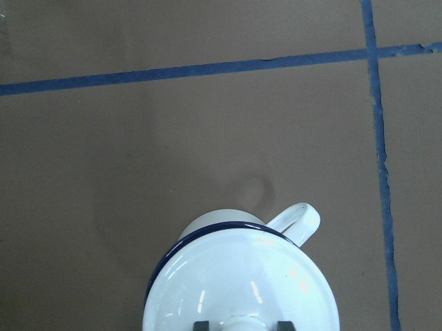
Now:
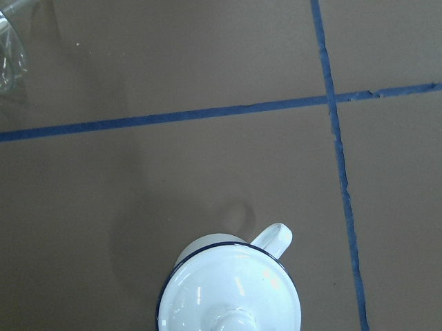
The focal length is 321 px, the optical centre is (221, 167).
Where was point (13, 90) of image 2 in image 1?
out of view
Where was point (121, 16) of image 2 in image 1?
out of view
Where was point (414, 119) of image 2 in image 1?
out of view
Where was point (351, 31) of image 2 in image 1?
out of view
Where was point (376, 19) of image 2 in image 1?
out of view
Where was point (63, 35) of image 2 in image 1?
out of view
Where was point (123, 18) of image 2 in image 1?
out of view
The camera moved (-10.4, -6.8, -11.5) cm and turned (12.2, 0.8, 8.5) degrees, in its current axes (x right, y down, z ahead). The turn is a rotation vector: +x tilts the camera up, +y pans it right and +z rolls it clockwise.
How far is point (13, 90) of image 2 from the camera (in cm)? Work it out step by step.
Same point in image 1: out of view, so can't triangulate
Depth by eye ≈ 36.1 cm
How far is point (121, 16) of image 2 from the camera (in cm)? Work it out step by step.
Same point in image 1: out of view, so can't triangulate
Depth by eye ≈ 38.1 cm
